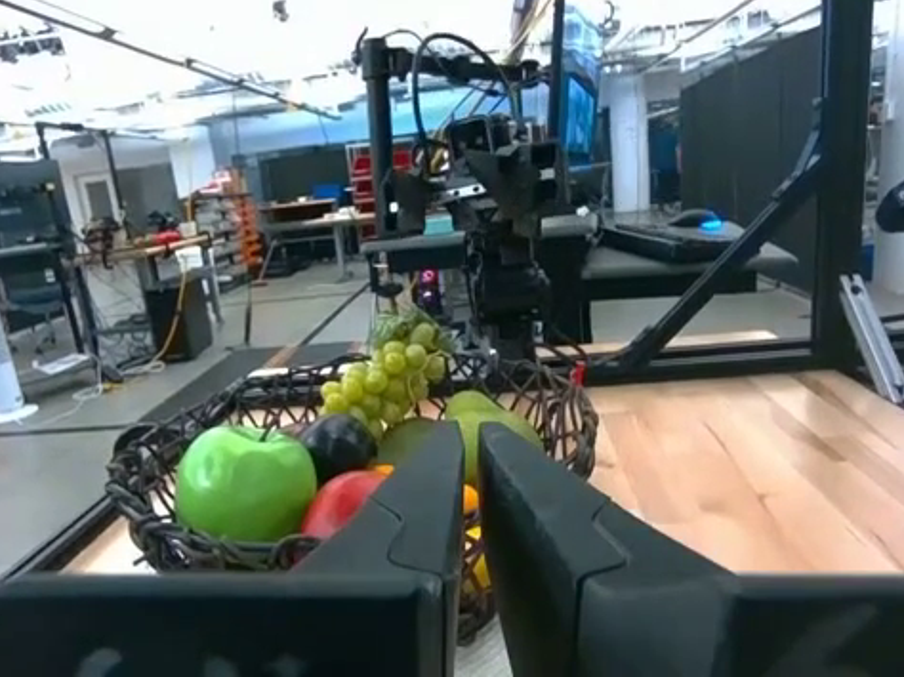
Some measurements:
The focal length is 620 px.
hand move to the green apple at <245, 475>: left 9 centimetres; down 10 centimetres; forward 15 centimetres
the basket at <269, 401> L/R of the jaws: left
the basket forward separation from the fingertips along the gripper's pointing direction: 35 centimetres
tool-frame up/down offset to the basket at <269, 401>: down 16 centimetres
